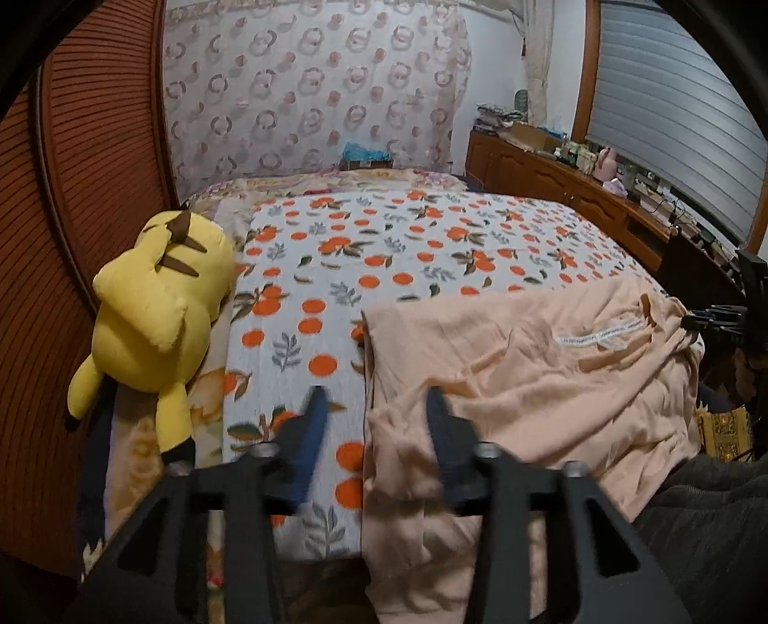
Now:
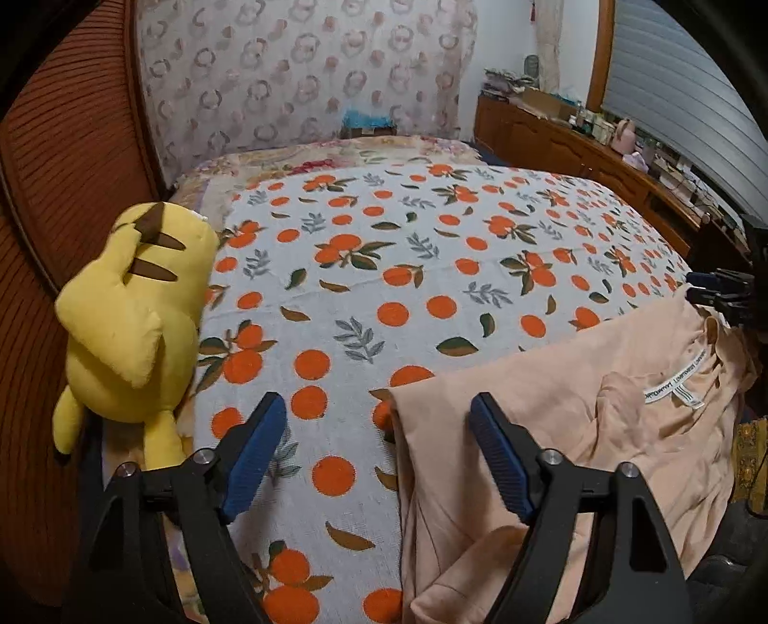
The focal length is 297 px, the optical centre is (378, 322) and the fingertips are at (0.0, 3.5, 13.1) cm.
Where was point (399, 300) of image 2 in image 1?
[374, 274]
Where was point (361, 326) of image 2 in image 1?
[347, 287]
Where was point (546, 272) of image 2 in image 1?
[488, 262]
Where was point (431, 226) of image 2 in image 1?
[402, 233]
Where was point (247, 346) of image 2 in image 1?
[270, 296]
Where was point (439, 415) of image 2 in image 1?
[390, 321]
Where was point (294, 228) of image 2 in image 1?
[303, 231]
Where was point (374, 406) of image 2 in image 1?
[352, 329]
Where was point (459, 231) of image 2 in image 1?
[423, 236]
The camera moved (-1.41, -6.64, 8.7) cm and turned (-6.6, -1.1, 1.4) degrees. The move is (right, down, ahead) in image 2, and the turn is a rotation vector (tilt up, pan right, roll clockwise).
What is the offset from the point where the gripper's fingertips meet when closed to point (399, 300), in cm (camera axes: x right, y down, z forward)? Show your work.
Match in image 1: (374, 274)
Lens distortion: small
With the camera's turn undone = (374, 274) rotated by (6.6, 1.1, -1.4) degrees = (378, 238)
Parallax in y = 238 - 300 = -62 px
Pixels from centre = 238 - 322 = -84 px
Depth = (focal length * move down - pixels from centre * move ahead) / parallax = (297 * (-6.64) - (-84) * 8.7) / (-62) = (-1972.08 - (-730.8)) / (-62) = -1241.28 / (-62) = 20.0 cm
Right of the camera = (x - centre x) * depth / focal length = (399 - 378) * 20.0 / 297 = 1.4 cm
Down from the camera = (y - centre y) * depth / focal length = (300 - 322) * 20.0 / 297 = -1.5 cm
From the fingertips = (right, down, depth) - fingertips = (1.4, -1.5, 20.0) - (0.0, 3.5, 13.1) = (1.4, -5.0, 6.9) cm
Between the fingers? no
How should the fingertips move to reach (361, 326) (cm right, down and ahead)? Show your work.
Match in image 1: (347, 287)
Lens distortion: small
With the camera's turn undone = (347, 287) rotated by (6.6, 1.1, -1.4) degrees = (351, 252)
Parallax in y = 252 - 326 = -74 px
Pixels from centre = 252 - 322 = -70 px
Depth = (focal length * move down - pixels from centre * move ahead) / parallax = (297 * (-6.64) - (-70) * 8.7) / (-74) = (-1972.08 - (-609)) / (-74) = -1363.08 / (-74) = 18.4 cm
Right of the camera = (x - centre x) * depth / focal length = (361 - 378) * 18.4 / 297 = -1.1 cm
Down from the camera = (y - centre y) * depth / focal length = (326 - 322) * 18.4 / 297 = 0.2 cm
From the fingertips = (right, down, depth) - fingertips = (-1.1, 0.2, 18.4) - (0.0, 3.5, 13.1) = (-1.1, -3.3, 5.3) cm
Between the fingers? no
